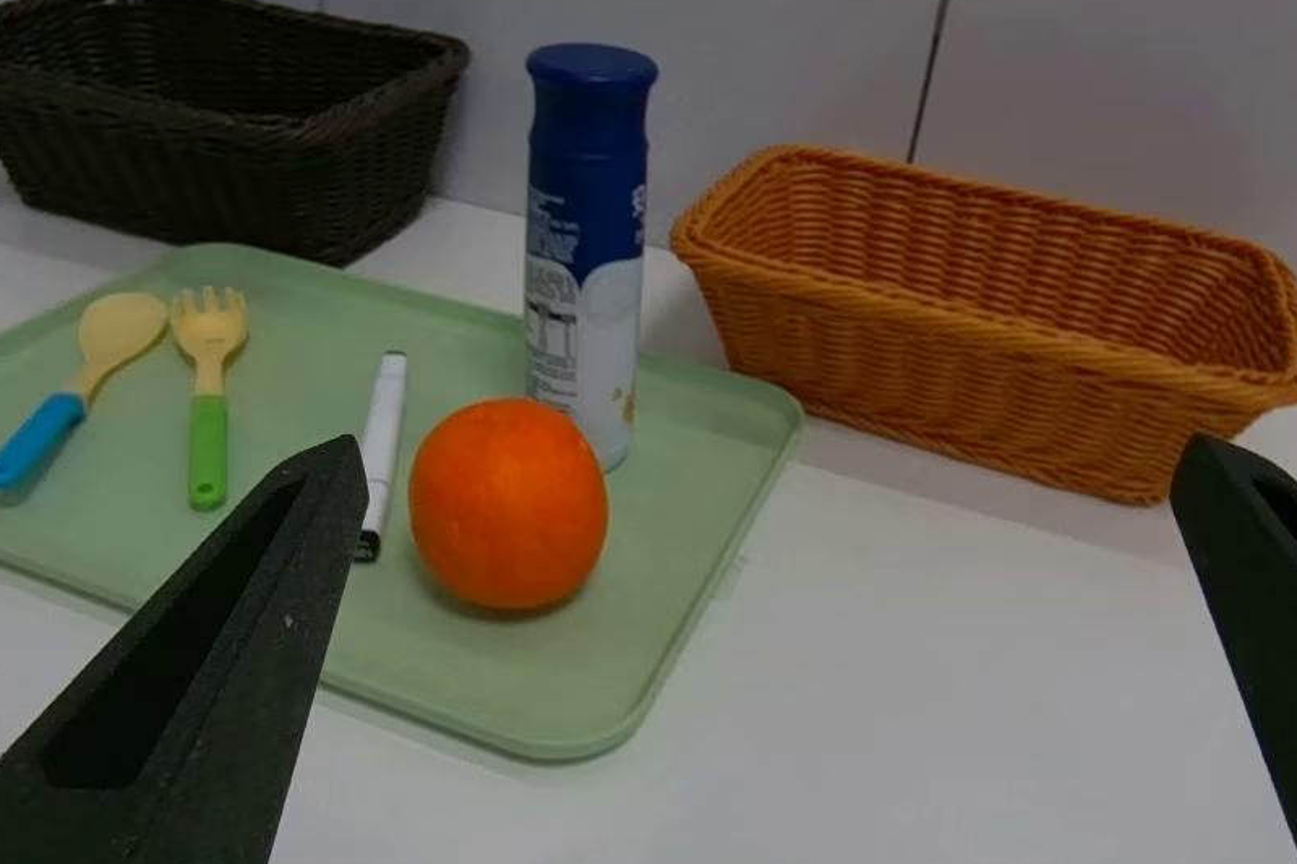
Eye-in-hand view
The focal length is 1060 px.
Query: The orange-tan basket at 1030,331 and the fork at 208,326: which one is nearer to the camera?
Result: Closer: the orange-tan basket
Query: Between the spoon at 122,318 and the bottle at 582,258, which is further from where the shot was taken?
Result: The spoon is more distant.
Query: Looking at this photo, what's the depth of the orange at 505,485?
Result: Its depth is about 35.8 centimeters.
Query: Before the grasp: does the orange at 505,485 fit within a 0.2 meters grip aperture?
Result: Yes.
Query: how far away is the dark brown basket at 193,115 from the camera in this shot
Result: The camera is 53.4 centimeters from the dark brown basket at 193,115.
